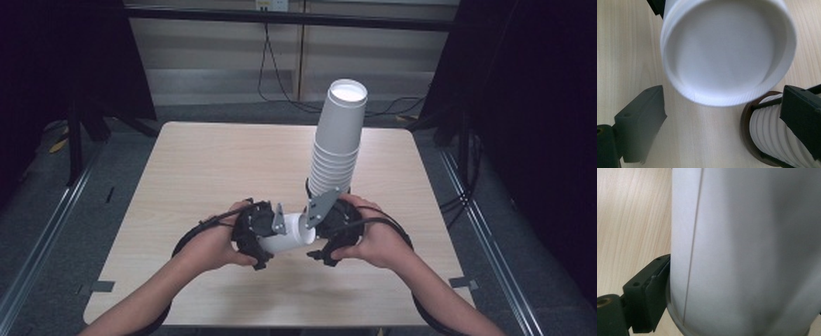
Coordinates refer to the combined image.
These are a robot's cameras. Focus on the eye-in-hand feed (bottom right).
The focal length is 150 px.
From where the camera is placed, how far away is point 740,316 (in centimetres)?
5.8

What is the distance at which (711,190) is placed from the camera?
4.4 centimetres

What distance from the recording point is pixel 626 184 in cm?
25.8

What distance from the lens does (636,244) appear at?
24.5cm

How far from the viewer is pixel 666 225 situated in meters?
0.226

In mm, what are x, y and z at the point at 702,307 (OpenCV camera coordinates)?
(-3, 22, 61)

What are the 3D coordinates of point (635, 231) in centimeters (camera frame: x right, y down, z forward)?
(-11.4, -3.2, 24.7)

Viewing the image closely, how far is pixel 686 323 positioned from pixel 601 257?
26.5 centimetres

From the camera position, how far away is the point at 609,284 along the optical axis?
0.263 m

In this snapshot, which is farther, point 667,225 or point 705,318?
point 667,225

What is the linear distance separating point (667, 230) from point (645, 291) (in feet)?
0.548

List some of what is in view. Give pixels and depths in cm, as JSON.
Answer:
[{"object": "cup wall", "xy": [770, 252], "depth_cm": 4.7}]

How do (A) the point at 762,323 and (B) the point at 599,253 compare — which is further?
(B) the point at 599,253

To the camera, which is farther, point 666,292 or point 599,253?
point 599,253

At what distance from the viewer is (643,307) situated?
2.68 inches

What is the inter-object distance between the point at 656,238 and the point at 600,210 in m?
0.129

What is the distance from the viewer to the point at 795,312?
5.8cm

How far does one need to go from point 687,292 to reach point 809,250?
4.7cm
